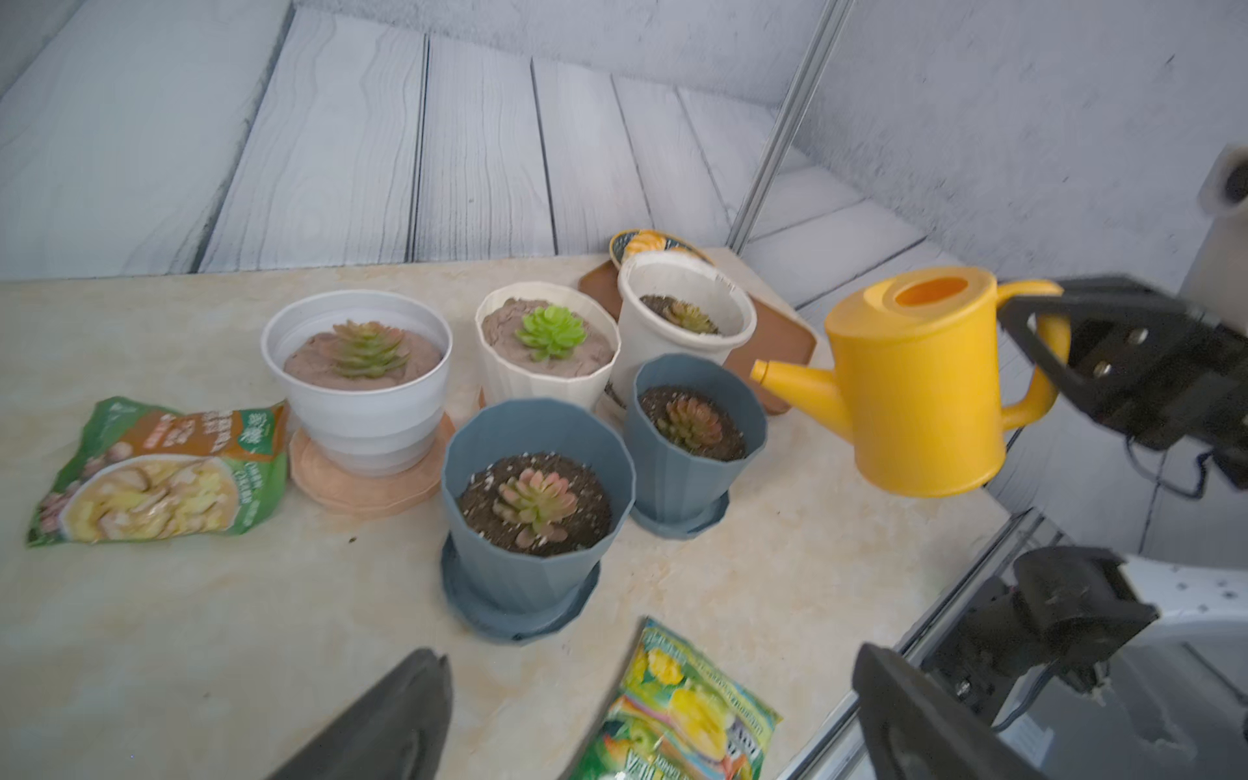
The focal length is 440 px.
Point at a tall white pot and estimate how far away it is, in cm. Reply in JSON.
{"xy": [370, 429], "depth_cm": 34.0}
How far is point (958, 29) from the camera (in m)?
0.63
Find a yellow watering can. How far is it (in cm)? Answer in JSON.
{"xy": [907, 399], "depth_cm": 26.8}
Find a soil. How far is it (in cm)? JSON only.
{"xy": [587, 526], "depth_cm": 34.6}
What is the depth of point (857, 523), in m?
0.55
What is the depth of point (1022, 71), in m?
0.59
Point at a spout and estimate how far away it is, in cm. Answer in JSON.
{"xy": [803, 385], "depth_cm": 31.0}
